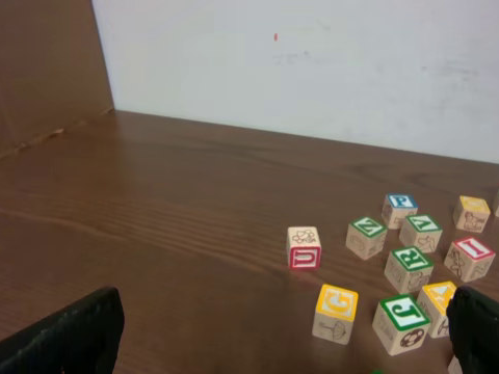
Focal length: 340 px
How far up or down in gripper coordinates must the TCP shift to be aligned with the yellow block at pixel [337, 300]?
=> down by 12.5 centimetres
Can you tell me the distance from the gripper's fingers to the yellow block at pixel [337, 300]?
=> 18.5 centimetres
